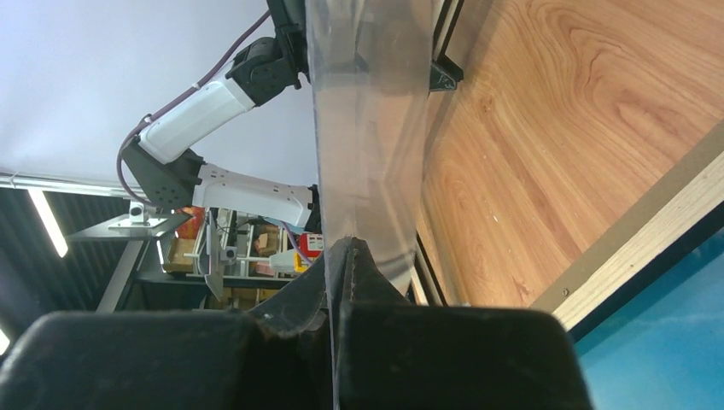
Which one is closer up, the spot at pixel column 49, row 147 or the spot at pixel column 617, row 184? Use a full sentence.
Checking the spot at pixel column 49, row 147 against the spot at pixel column 617, row 184, the one with less depth is the spot at pixel column 617, row 184.
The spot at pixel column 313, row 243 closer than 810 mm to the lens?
Nope.
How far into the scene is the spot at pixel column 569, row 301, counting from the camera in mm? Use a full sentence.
The depth of the spot at pixel column 569, row 301 is 250 mm.
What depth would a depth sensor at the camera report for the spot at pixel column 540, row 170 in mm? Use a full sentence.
The depth of the spot at pixel column 540, row 170 is 302 mm.
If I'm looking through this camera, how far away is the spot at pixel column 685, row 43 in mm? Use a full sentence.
From where the picture was taken, the spot at pixel column 685, row 43 is about 200 mm away.
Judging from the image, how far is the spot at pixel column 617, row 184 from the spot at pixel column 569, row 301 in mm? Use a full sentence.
The straight-line distance between the spot at pixel column 617, row 184 and the spot at pixel column 569, row 301 is 84 mm.
